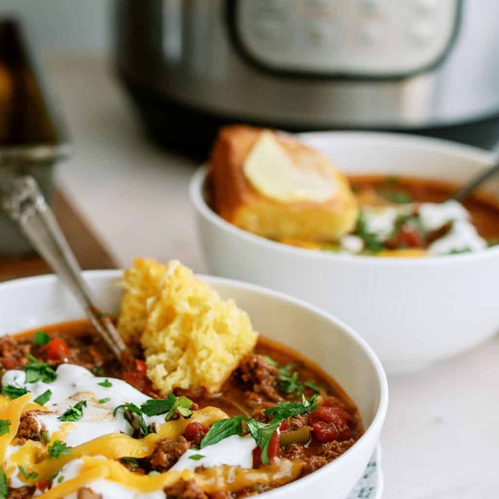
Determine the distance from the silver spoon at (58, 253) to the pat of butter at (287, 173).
5.0 inches
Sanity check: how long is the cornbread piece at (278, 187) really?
2.9 inches
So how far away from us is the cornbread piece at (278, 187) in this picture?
27.3 inches
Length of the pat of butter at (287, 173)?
1.8 inches
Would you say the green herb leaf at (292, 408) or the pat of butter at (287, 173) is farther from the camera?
the pat of butter
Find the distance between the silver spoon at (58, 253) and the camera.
25.1 inches
